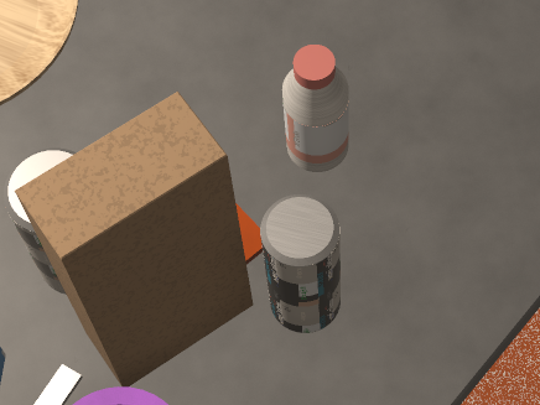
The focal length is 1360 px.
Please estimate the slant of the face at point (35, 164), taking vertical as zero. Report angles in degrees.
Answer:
89 degrees
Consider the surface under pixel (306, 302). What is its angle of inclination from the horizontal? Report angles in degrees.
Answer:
90 degrees
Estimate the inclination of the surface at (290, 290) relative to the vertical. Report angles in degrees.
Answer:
0 degrees
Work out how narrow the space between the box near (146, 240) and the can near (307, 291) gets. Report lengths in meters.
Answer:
0.013 meters
